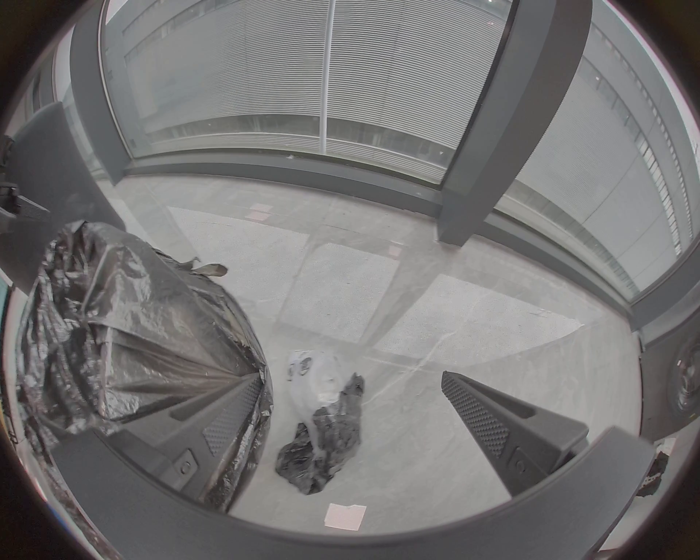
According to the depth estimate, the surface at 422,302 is 33.2 cm from the camera.
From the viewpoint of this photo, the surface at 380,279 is 34.7 cm away.
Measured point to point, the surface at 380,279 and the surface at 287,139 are 46.4 cm apart.
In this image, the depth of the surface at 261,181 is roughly 46.5 cm.
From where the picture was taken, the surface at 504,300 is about 35.2 cm away.
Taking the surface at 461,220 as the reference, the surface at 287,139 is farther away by 8.6 cm.
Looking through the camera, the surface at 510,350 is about 29.4 cm away.
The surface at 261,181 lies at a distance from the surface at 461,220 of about 52.0 cm.
